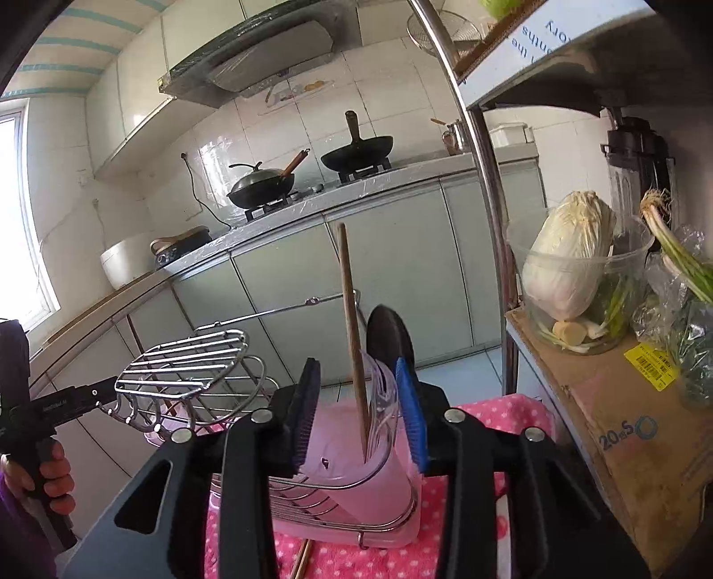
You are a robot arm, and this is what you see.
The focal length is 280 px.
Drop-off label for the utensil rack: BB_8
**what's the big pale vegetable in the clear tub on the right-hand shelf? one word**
Cabbage

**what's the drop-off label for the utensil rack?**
The drop-off label for the utensil rack is BB_8.

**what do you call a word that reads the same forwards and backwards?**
A palindrome

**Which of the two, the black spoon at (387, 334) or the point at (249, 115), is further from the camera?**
point at (249, 115)

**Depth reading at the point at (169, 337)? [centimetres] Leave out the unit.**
95.6

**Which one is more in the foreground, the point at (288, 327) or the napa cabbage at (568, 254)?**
napa cabbage at (568, 254)

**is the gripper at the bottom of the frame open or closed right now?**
The gripper is open.

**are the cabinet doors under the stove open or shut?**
They're shut

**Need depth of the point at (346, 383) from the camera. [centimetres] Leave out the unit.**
118.1

